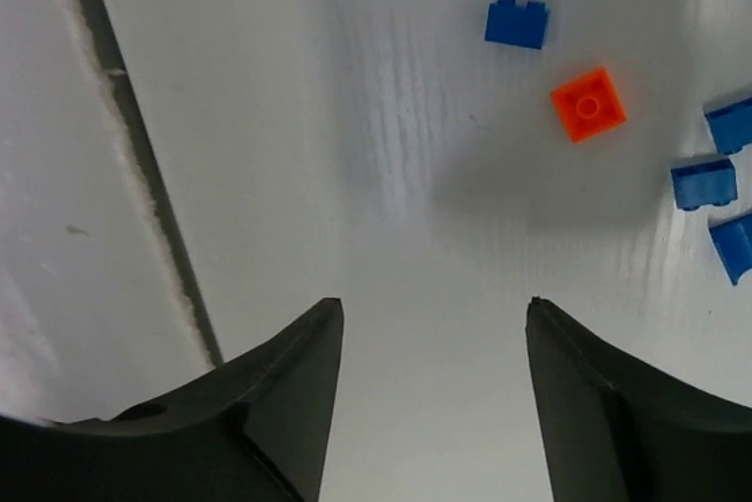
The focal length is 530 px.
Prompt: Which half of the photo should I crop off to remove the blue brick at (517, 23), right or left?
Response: Right

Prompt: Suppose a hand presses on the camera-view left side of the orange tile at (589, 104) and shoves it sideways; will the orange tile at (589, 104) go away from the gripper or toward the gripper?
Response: Away from the gripper

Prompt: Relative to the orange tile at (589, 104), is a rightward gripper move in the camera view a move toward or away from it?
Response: Toward

